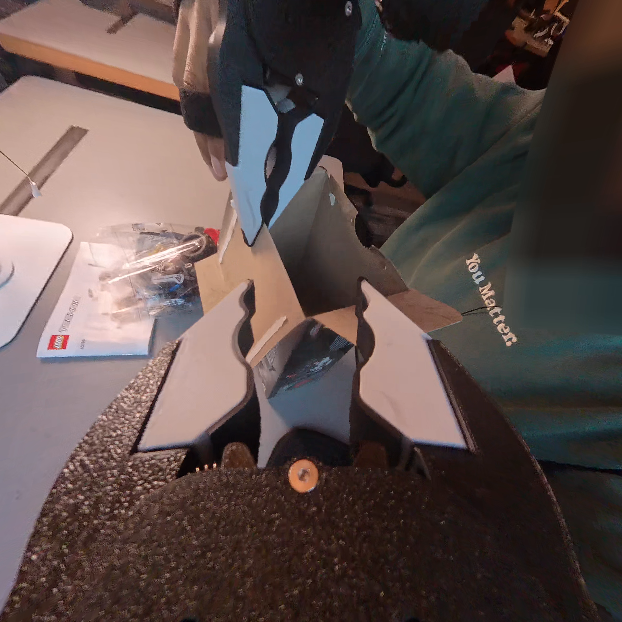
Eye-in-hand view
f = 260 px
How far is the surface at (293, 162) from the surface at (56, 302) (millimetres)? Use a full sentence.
The vector from the surface at (293, 162) to the surface at (56, 302) has a length of 418 millimetres.
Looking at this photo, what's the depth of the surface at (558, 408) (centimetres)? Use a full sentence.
The surface at (558, 408) sits 26.7 centimetres from the camera.
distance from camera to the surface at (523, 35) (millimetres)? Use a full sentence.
In camera coordinates, the surface at (523, 35) has a depth of 2344 millimetres.
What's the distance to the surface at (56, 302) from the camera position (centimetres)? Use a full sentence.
Measured from the camera, the surface at (56, 302) is 38.0 centimetres away.
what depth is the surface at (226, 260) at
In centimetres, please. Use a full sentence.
The distance from the camera to the surface at (226, 260) is 26.1 centimetres.
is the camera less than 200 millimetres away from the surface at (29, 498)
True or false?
False
